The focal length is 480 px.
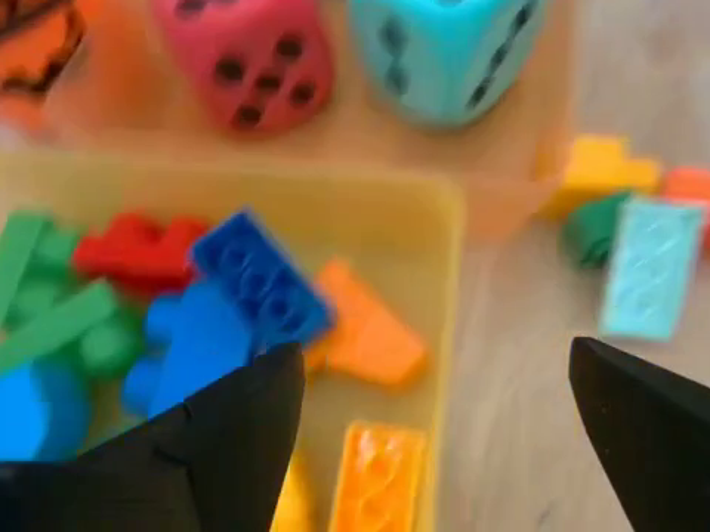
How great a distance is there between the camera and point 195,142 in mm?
312

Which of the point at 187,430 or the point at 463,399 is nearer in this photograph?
the point at 187,430

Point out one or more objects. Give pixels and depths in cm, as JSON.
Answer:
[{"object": "orange brick", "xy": [383, 476], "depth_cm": 19.1}]

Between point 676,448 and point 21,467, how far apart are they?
0.080 meters

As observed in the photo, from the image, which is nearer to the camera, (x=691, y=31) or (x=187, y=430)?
(x=187, y=430)

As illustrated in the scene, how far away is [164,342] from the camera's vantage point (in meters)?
0.235

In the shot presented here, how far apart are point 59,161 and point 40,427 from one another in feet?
0.404

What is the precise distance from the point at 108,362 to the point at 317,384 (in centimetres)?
9.9

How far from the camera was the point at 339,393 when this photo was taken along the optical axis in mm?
234

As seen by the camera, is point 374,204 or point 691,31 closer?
point 374,204

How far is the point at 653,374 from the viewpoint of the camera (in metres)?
0.079

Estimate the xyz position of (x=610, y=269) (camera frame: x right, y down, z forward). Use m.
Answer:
(0.121, 0.002, 0.219)

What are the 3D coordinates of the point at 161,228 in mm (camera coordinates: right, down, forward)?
(-106, -21, 272)

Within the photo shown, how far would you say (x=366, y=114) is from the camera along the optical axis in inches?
11.89

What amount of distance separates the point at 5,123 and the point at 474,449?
0.332 m

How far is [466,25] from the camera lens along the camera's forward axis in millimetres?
221

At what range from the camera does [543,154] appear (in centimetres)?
26.1

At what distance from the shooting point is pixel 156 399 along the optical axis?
8.47 inches
